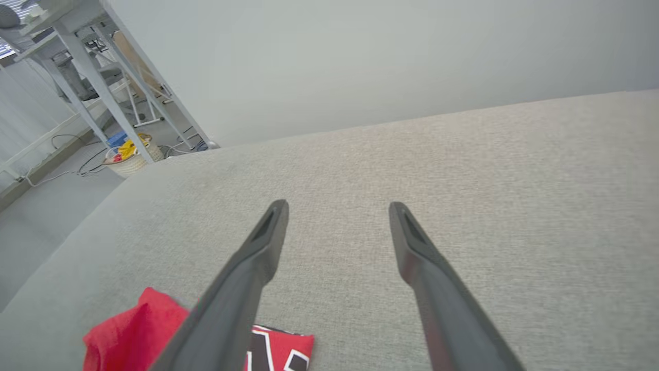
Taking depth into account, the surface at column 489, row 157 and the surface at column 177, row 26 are 0.723 meters apart.
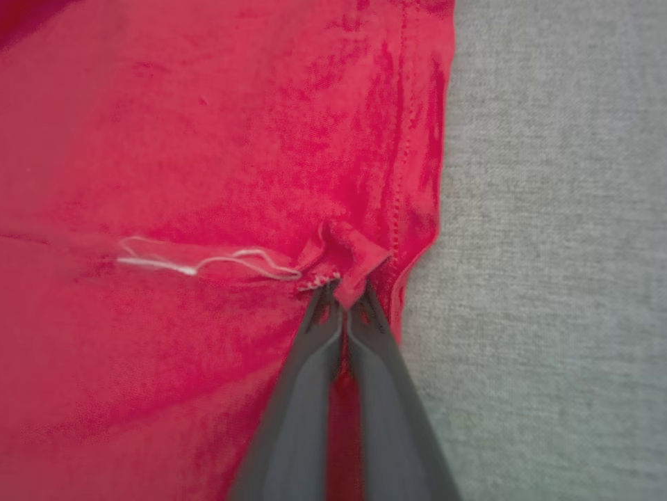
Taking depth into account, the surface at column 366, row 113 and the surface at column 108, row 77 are 0.109 meters apart.
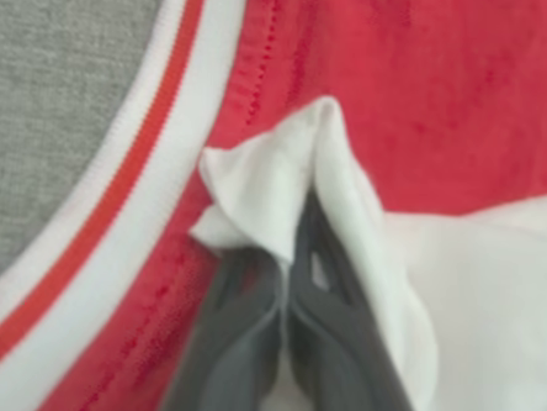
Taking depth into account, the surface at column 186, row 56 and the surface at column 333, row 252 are 0.045 meters apart.
